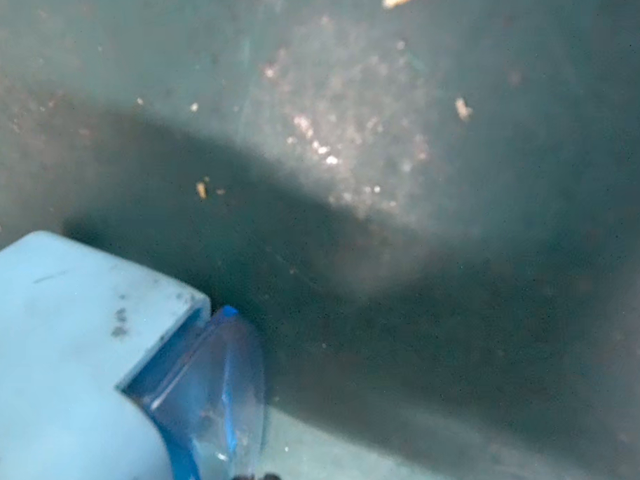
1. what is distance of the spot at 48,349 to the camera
Close to 0.076 meters.
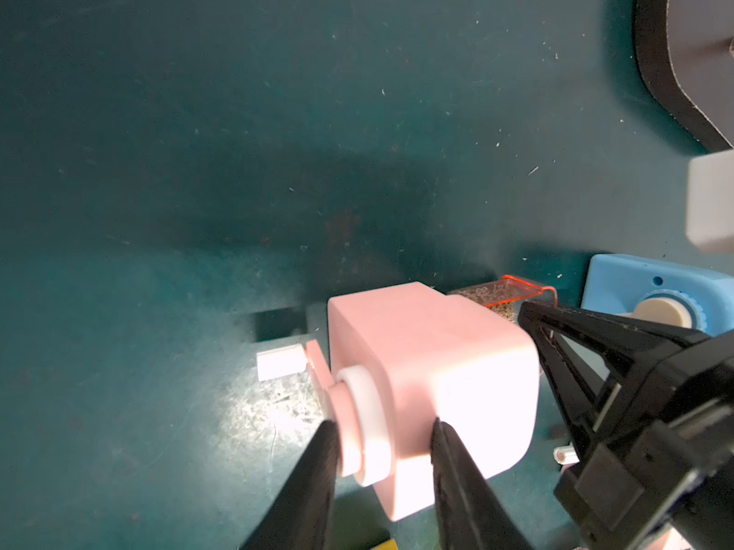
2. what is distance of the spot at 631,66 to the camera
Close to 0.199 meters.
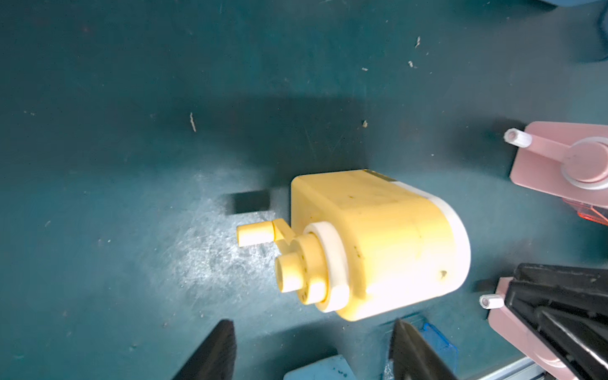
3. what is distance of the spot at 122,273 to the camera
Close to 0.153 meters.
